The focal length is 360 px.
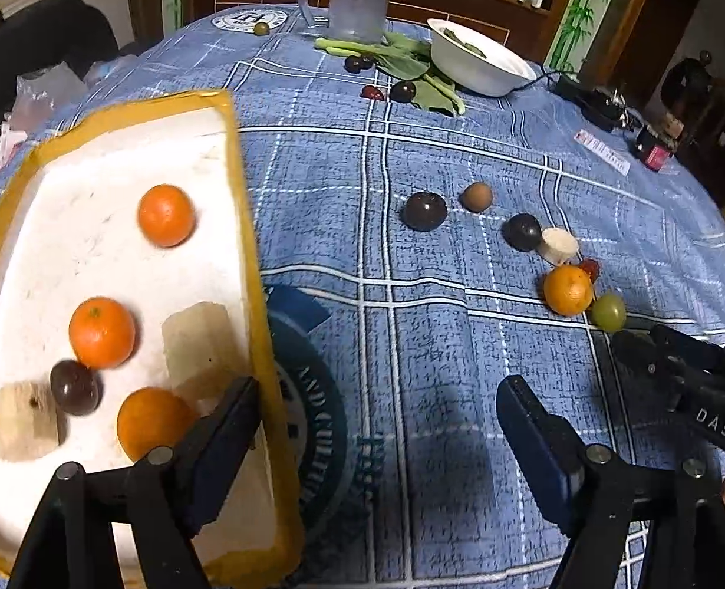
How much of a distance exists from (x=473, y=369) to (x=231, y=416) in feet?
0.423

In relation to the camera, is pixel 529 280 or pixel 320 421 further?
pixel 529 280

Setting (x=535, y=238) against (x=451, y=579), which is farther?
(x=535, y=238)

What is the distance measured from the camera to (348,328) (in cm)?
18.3

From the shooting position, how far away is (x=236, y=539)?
11.5cm

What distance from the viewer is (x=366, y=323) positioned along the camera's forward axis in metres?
0.186

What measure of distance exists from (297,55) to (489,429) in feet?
1.466

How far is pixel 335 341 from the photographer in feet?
0.580

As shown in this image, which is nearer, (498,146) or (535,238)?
(535,238)

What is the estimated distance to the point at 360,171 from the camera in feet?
0.836

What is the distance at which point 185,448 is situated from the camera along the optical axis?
73 mm

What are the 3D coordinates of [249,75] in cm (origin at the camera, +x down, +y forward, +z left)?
(-23.4, 32.6, 12.5)

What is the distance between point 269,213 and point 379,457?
0.158 metres

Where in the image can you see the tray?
[241, 215]

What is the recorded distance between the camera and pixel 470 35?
0.390 meters

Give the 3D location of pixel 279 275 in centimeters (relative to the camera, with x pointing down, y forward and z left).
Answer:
(-1.0, 19.3, 4.5)

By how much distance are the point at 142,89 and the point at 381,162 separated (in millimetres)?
271

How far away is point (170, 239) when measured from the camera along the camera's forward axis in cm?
18.1
